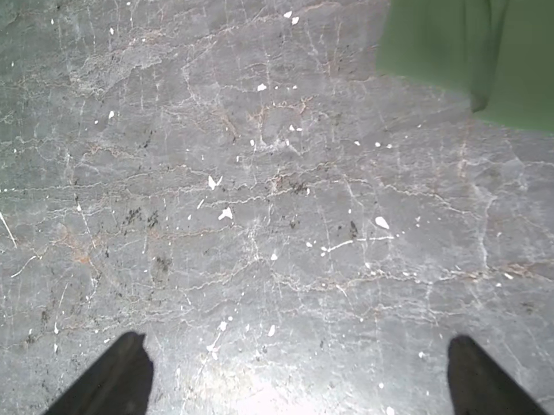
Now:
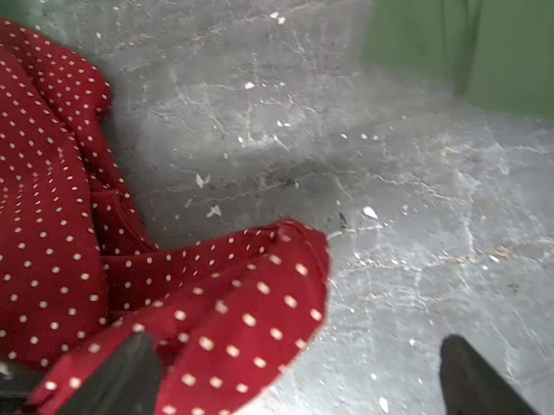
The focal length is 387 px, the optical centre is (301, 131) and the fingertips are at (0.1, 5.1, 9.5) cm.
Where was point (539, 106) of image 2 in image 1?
out of view
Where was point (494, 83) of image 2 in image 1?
[516, 98]
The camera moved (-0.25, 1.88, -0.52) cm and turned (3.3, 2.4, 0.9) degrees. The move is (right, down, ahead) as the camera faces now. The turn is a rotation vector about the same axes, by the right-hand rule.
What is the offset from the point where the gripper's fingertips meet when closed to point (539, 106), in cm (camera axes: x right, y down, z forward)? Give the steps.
Match in image 1: out of view, so can't triangulate
Estimated depth ≈ 20.8 cm
Right of the camera ≈ 12.9 cm
Down from the camera ≈ -1.2 cm
From the fingertips = (right, down, depth) - fingertips = (12.9, -1.2, 20.8) - (0.1, 5.1, 9.5) = (12.8, -6.3, 11.3) cm
Between the fingers? no
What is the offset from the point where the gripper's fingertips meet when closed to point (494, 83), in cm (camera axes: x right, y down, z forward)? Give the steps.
Match in image 1: (516, 98)
Lens distortion: small
With the camera's turn undone = (516, 98) rotated by (-3.3, -2.4, -0.9) degrees = (494, 118)
Shift in y = 118 - 83 = 35 px
Pixels from centre = 118 - 131 = -13 px
Depth = (focal length * move down - pixels from centre * move ahead) / shift = (387 * 1.88 - (-13) * (-0.52)) / 35 = (727.56 - 6.76) / 35 = 720.8 / 35 = 20.6 cm
Right of the camera ≈ 10.3 cm
Down from the camera ≈ -2.4 cm
From the fingertips = (right, down, depth) - fingertips = (10.3, -2.4, 20.6) - (0.1, 5.1, 9.5) = (10.2, -7.5, 11.1) cm
Between the fingers? no
